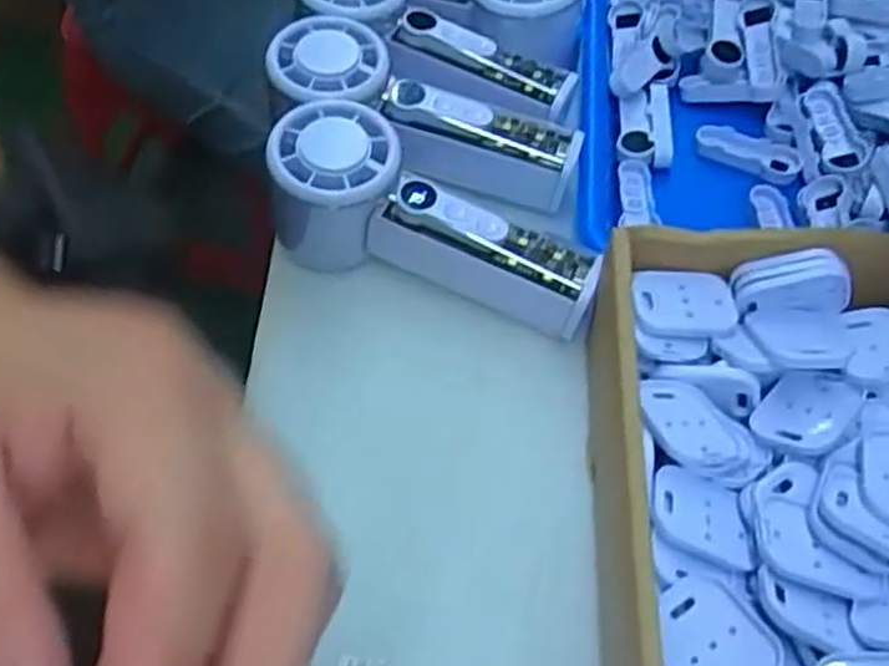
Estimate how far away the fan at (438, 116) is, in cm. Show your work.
Edges: (267, 51), (574, 169)
Real size ≈ 15.6 cm
Size in the image = √((574 − 267)² + (169 − 51)²) = 329 px
Focal length ≈ 860 px
Depth = focal length × real size / size in the image = 860 × 15.6 / 329 = 40.8 cm
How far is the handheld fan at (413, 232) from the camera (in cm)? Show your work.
Edges: (267, 166), (601, 262)
Real size ≈ 15.3 cm
Size in the image = √((601 − 267)² + (262 − 166)²) = 348 px
Depth = focal length × real size / size in the image = 860 × 15.3 / 348 = 37.8 cm
